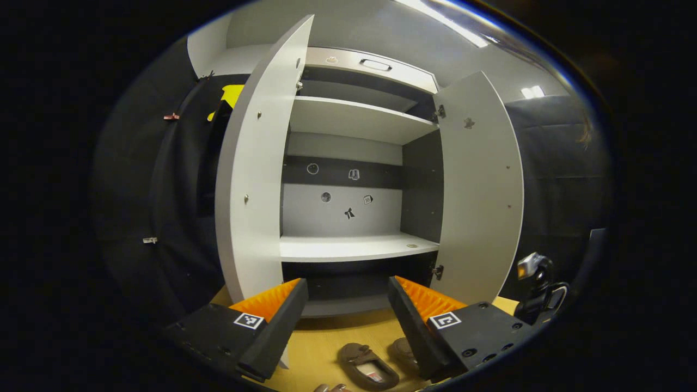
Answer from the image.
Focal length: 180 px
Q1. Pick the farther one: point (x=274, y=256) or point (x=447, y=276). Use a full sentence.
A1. Looking at point (x=274, y=256) and point (x=447, y=276), the one further back is point (x=447, y=276).

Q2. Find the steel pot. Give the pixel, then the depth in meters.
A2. I'd need a view that shows the steel pot, and this one doesn't.

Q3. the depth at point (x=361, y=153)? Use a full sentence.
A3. The distance between the camera and point (x=361, y=153) comes out to 0.700 m.

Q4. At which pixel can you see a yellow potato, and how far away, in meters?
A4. There isn't a yellow potato in this view.

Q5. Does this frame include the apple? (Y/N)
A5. N

